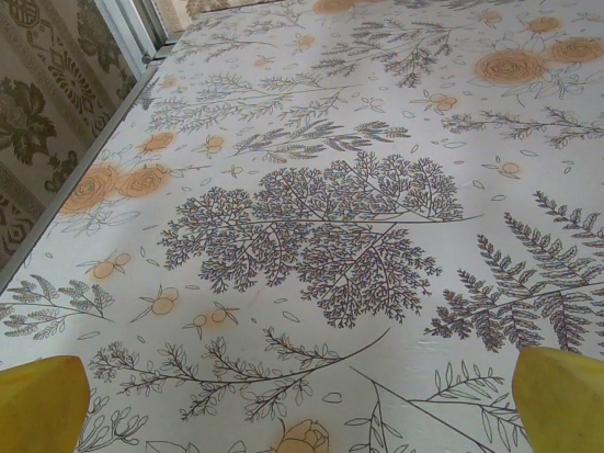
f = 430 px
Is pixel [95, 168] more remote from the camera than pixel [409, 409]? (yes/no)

yes

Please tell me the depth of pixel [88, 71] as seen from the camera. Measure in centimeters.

about 40.2 cm

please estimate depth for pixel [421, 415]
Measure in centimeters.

about 15.0 cm

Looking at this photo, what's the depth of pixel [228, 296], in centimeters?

about 19.8 cm

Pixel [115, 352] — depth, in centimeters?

about 19.1 cm

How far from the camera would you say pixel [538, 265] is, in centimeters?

about 17.7 cm

